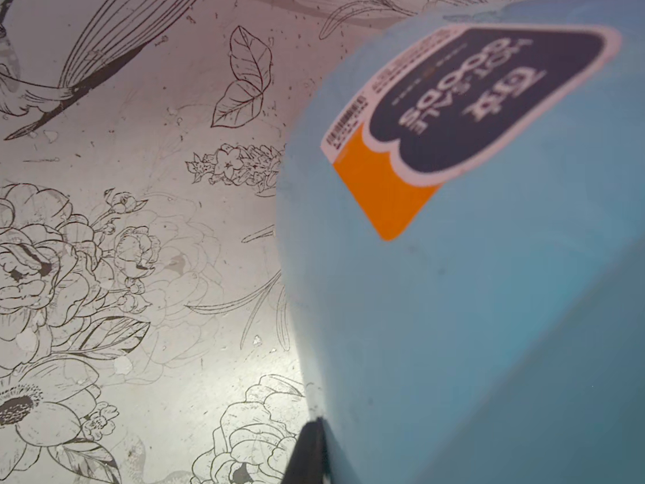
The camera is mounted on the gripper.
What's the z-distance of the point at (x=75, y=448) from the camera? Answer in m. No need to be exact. 0.27
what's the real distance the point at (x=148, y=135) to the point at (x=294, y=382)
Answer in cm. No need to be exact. 19
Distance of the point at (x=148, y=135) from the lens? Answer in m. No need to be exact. 0.26
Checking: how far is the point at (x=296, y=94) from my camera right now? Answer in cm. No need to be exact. 28
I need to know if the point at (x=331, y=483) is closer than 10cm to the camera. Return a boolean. True
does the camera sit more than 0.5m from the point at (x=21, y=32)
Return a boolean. False
